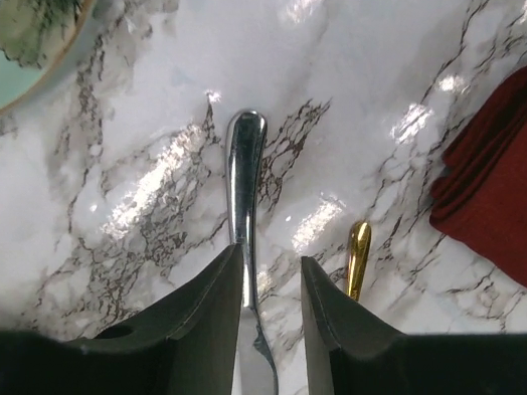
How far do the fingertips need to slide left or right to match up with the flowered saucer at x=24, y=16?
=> 10.0cm to the left
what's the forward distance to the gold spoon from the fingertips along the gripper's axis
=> 5.0cm
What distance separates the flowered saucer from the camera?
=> 15.8cm
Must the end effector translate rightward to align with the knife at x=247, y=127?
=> No
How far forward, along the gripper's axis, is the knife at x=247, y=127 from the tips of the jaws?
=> 7.4cm
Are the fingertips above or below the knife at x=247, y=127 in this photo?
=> Below
